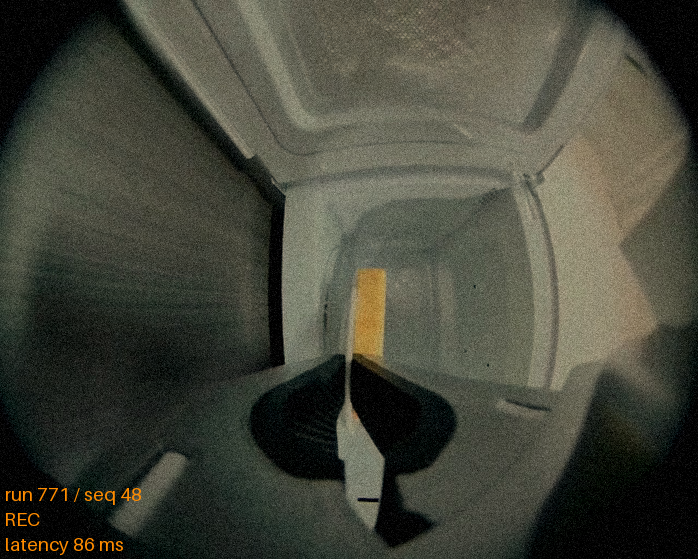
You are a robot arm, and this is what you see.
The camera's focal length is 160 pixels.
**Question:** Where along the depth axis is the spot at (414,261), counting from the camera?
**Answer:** 34.6cm, roughly.

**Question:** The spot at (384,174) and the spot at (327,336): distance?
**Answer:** Somewhere around 15.0cm.

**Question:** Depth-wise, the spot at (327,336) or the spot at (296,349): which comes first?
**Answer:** That would be the spot at (296,349).

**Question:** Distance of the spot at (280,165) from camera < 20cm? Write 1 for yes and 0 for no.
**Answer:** 1

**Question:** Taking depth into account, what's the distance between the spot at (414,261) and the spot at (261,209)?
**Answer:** Best guess: 31.1cm.

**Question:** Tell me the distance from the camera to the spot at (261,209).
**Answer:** It's 13.4cm away.

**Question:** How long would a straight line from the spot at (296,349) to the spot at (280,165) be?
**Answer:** 14.5cm or so.

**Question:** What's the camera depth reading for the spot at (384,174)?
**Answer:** It's 12.3cm away.

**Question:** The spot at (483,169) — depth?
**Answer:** Estimated at 10.1cm.

